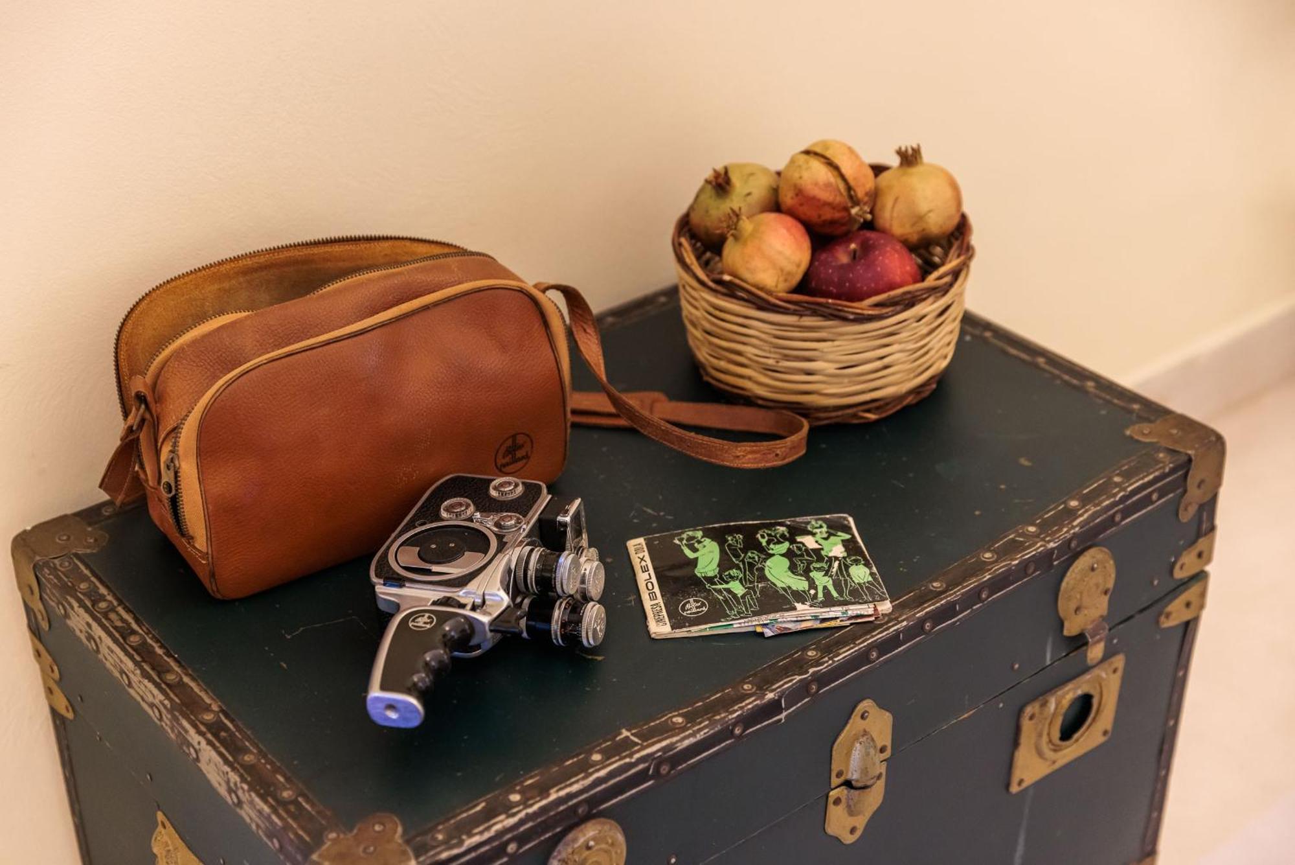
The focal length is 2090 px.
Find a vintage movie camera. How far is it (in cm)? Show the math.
Position in the image: (478, 583)
Edges: (369, 679), (581, 505)
Size in the image = √((581 − 369)² + (679 − 505)²) = 274 px
Actual size ≈ 15.4 cm
Distance = focal length × actual size / size in the image = 2090 × 15.4 / 274 = 117.5 cm
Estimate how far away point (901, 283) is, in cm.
132.8
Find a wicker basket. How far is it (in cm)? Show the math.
Position in the image: (823, 335)
Edges: (689, 333), (956, 338)
Size in the image = √((956 − 689)² + (338 − 333)²) = 267 px
Actual size ≈ 17.2 cm
Distance = focal length × actual size / size in the image = 2090 × 17.2 / 267 = 134.6 cm
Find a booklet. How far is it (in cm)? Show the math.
Position in the image: (757, 576)
Edges: (638, 582), (877, 574)
Size in the image = √((877 − 638)² + (582 − 574)²) = 239 px
Actual size ≈ 14.1 cm
Distance = focal length × actual size / size in the image = 2090 × 14.1 / 239 = 123.3 cm
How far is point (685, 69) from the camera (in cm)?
151.4
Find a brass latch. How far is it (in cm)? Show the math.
Position in the image: (858, 772)
Edges: (842, 842), (873, 702)
Size in the image = √((873 − 842)² + (842 − 702)²) = 143 px
Actual size ≈ 8.6 cm
Distance = focal length × actual size / size in the image = 2090 × 8.6 / 143 = 125.7 cm
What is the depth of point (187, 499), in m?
1.179
